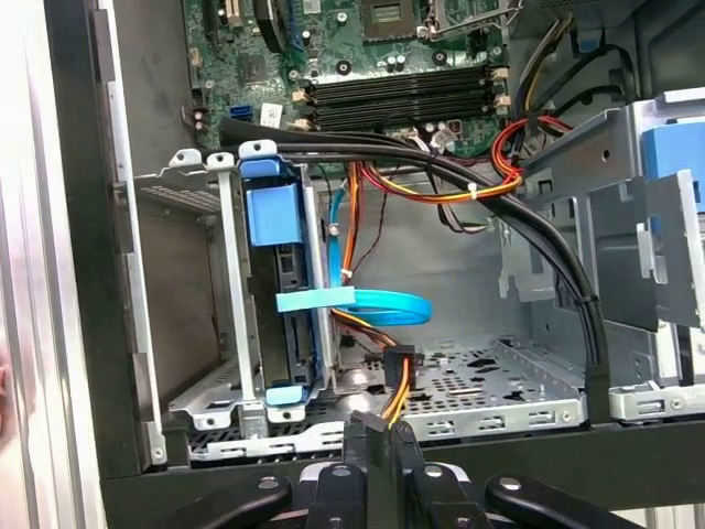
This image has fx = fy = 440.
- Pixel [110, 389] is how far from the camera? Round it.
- It's about 0.19 m away.
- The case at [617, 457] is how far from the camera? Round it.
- It's about 0.18 m away.
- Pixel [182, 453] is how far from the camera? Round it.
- It's about 0.19 m away.
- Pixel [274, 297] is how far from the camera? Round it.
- It's about 0.21 m away.
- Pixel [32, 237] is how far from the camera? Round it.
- It's about 0.37 m away.
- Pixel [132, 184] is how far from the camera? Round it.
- It's about 0.19 m away.
